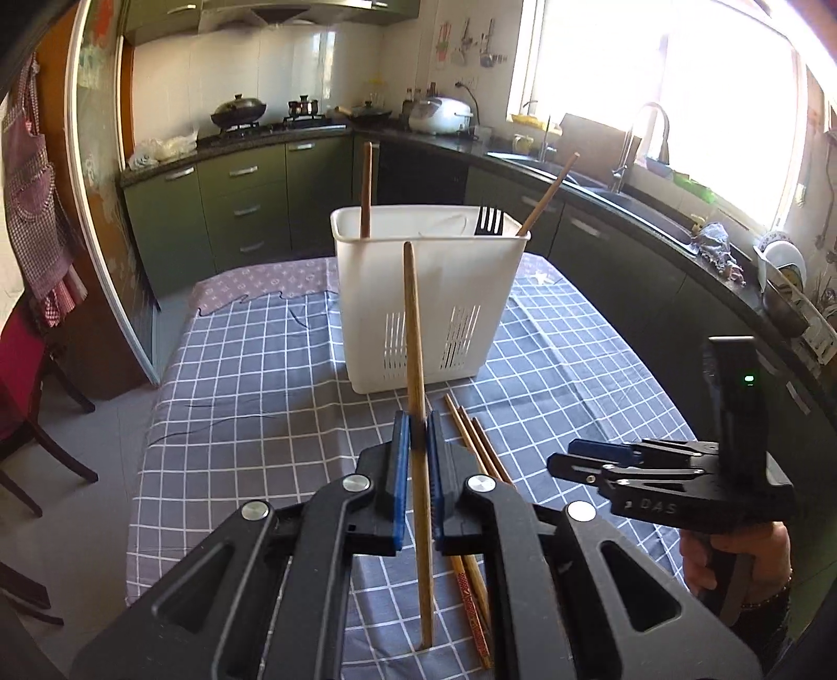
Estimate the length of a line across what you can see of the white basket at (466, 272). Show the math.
Real span ≈ 13.3 cm
Opposite edges: (339, 302), (511, 285)
Apparent span = √((511 - 339)² + (302 - 285)²) = 173 px
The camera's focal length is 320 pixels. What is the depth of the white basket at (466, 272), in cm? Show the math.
Depth = focal length × real span / apparent span = 320 × 13.3 / 173 = 24.6 cm
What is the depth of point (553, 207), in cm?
82.8
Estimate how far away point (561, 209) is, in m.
0.811
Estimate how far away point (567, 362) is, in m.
0.357
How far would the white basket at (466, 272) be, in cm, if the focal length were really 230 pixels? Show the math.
Depth = focal length × real span / apparent span = 230 × 13.3 / 173 = 17.7 cm
